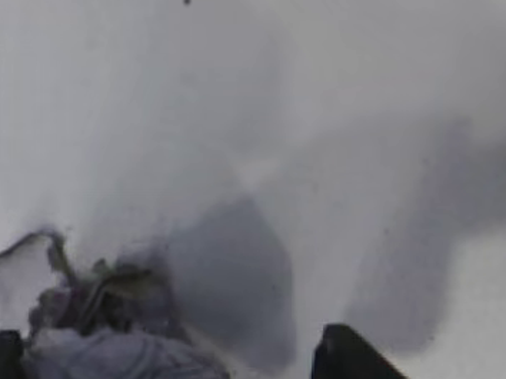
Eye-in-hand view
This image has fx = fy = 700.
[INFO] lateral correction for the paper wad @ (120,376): left by 7 millimeters
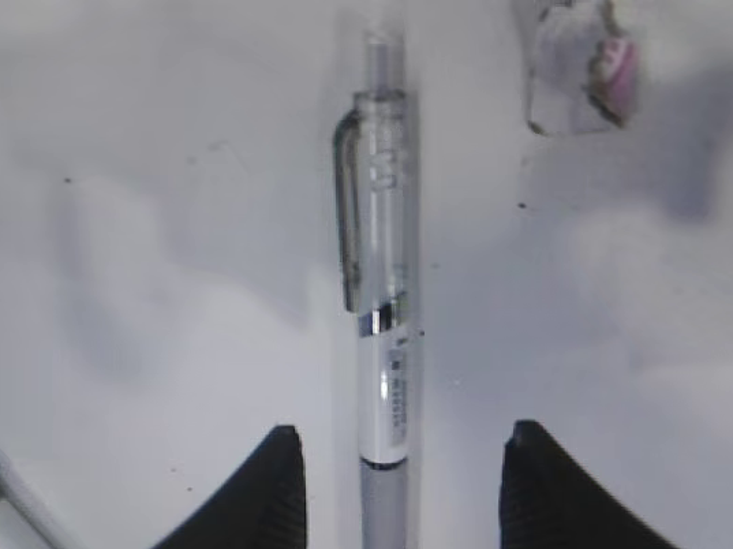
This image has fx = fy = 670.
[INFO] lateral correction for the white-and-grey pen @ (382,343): left by 3 millimeters
